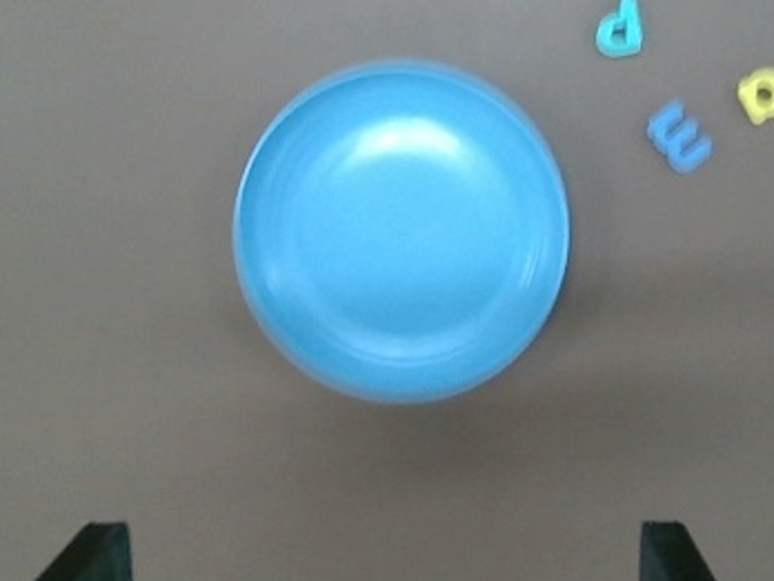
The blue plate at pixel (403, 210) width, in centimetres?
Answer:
19.7 cm
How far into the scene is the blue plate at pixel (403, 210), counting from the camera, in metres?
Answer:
0.522 m
